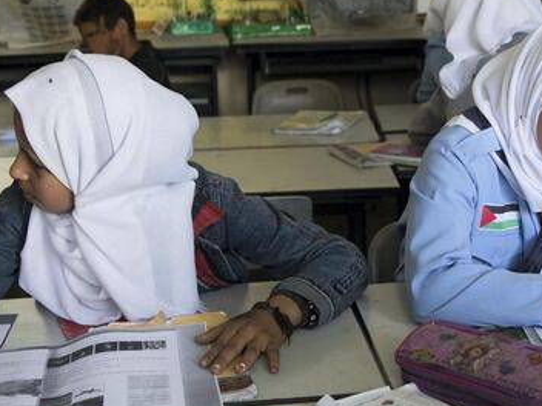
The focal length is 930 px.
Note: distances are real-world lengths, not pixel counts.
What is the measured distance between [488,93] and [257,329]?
689 millimetres

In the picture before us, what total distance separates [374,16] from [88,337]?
12.5 feet

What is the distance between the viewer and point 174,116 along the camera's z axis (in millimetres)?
1687

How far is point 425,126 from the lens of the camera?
3.10m

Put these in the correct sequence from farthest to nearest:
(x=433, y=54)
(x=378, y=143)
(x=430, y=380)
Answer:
(x=433, y=54) > (x=378, y=143) > (x=430, y=380)

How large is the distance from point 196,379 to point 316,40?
3505mm

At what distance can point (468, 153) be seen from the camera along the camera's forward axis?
5.59 ft

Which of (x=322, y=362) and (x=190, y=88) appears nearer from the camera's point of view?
(x=322, y=362)

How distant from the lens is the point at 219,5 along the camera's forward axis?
5.26 meters

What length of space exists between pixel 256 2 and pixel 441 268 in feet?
12.7

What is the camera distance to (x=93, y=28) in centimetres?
387

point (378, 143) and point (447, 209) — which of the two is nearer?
point (447, 209)

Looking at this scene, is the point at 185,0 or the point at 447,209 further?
the point at 185,0

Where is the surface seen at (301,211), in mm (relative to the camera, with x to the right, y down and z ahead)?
(80, 23, 2464)

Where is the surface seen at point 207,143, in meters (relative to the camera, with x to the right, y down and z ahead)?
(-0.23, -0.21, 3.35)

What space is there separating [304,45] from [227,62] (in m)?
0.64

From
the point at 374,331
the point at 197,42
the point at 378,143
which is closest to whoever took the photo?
the point at 374,331

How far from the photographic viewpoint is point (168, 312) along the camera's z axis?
67.0 inches

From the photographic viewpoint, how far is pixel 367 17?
5044 mm

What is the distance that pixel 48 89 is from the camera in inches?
63.7

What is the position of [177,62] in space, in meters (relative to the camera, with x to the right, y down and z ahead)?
(-0.48, -0.72, 4.80)

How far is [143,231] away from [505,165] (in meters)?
0.68

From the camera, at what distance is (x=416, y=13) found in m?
5.17
